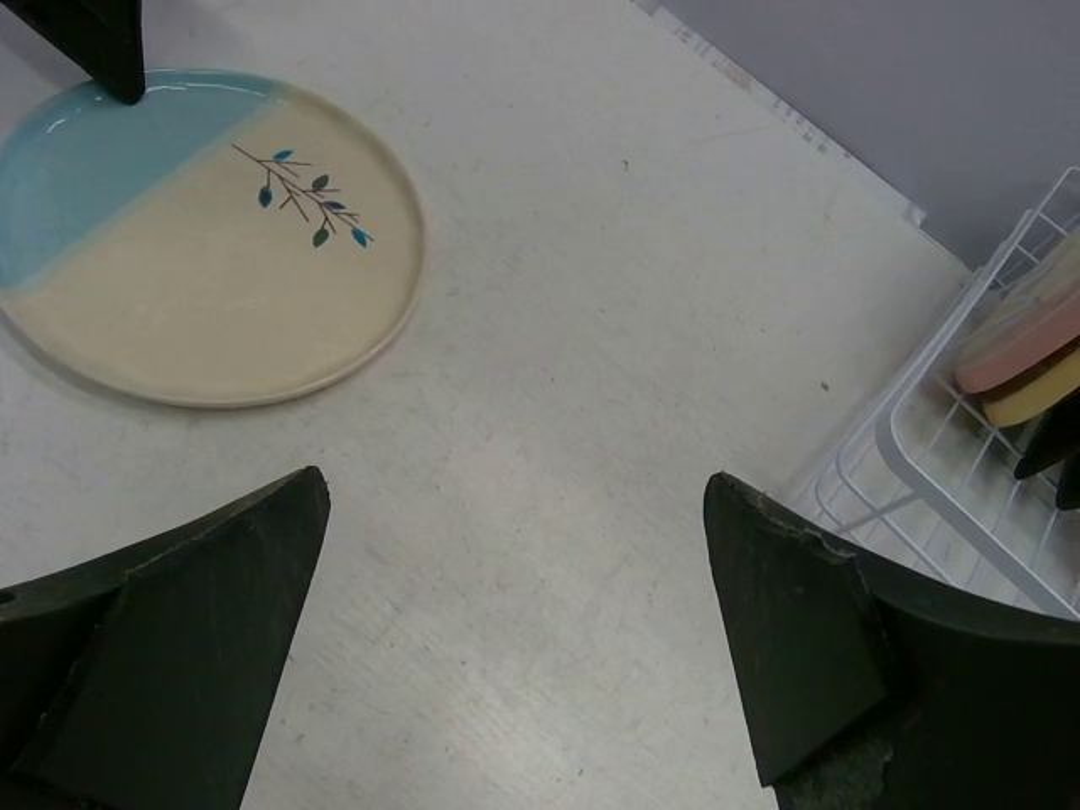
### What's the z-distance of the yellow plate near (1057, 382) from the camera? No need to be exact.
37 cm

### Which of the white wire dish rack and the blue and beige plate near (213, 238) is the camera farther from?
The blue and beige plate

